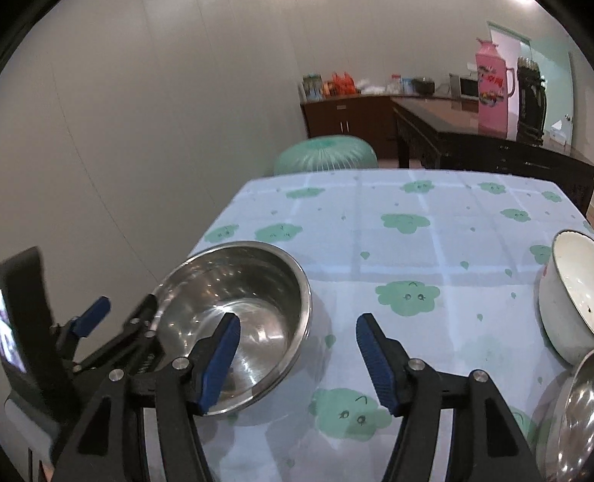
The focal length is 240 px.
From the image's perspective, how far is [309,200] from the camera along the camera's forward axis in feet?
1.327

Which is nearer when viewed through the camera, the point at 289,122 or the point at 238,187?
the point at 238,187

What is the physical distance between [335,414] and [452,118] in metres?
0.977

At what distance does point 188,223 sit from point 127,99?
1.501 ft

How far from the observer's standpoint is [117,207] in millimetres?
453

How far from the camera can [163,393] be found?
0.177ft

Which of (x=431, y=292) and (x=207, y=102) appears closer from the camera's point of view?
(x=431, y=292)

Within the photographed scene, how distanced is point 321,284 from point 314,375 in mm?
103

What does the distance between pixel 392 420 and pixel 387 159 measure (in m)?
2.611

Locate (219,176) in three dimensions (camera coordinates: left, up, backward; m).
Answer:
(0.311, 0.264, -0.883)

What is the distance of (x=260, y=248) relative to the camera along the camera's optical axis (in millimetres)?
229

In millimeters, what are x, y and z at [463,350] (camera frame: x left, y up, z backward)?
(-149, -95, -153)

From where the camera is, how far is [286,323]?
21.7cm

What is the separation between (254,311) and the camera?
0.242 m

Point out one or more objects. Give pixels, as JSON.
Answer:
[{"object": "white bowl", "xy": [569, 295]}]

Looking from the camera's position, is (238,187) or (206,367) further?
(238,187)

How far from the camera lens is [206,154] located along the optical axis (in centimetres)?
79.9

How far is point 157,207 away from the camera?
586 mm
